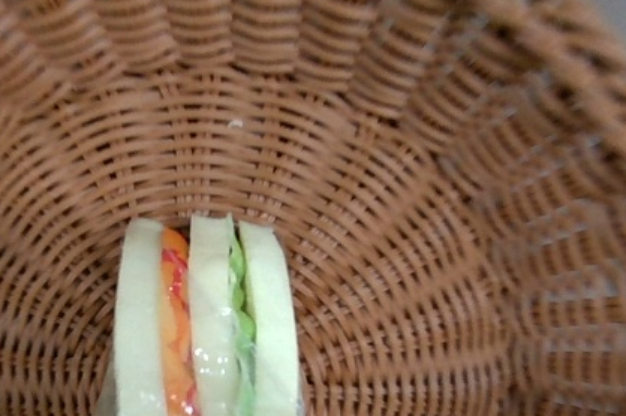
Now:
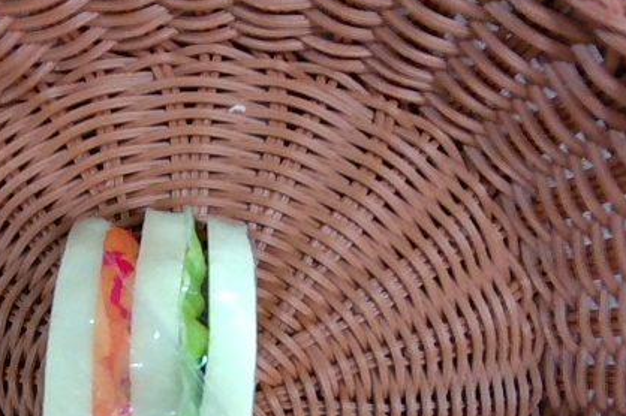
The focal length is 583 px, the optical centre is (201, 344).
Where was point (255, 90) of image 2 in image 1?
[251, 107]
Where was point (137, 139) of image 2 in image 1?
[146, 151]
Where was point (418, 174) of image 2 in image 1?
[397, 181]
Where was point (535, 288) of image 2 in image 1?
[503, 283]
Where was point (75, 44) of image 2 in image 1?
[92, 67]
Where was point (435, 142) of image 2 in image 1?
[411, 153]
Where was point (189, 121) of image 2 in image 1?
[192, 135]
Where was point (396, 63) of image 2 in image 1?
[375, 84]
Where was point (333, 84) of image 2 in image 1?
[320, 102]
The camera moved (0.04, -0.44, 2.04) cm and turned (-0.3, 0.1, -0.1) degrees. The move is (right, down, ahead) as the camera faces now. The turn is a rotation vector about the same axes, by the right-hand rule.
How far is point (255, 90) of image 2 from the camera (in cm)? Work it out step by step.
Same point in image 1: (251, 107)
Lens distortion: small
Corrected for the turn = (251, 107) rotated by (0.3, -0.1, 0.1) degrees = (250, 104)
Disparity in y = 104 − 90 = 14 px
Pixels from centre = 104 − 344 = -240 px
Depth = (focal length × move down − pixels from centre × move ahead) / disparity = (583 × (-0.44) − (-240) × 2.04) / 14 = (-256.52 − (-489.6)) / 14 = 233.08 / 14 = 16.6 cm
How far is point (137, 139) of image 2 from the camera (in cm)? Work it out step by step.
Same point in image 1: (146, 151)
Lens distortion: small
Corrected for the turn = (146, 151) rotated by (0.3, -0.1, 0.1) degrees = (145, 147)
Disparity in x = 145 − 137 = 8 px, too small to triangulate
Estimated depth ≈ 17.2 cm
